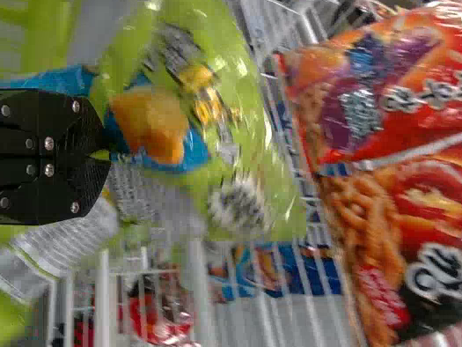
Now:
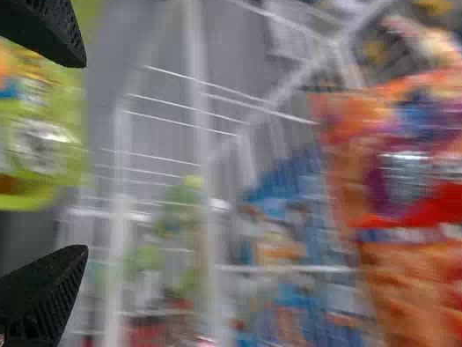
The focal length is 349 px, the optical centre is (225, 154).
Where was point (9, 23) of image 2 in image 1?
on the gripper
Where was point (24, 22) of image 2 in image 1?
on the gripper
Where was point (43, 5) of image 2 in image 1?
on the gripper
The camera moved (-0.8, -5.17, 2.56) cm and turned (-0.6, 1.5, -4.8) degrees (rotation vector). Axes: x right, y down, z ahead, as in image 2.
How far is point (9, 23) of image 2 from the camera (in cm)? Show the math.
Same point in image 1: it moves with the camera, so can't triangulate
Depth by eye ≈ 11.3 cm
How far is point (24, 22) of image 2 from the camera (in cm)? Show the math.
Same point in image 1: it moves with the camera, so can't triangulate
Depth by eye ≈ 11.3 cm
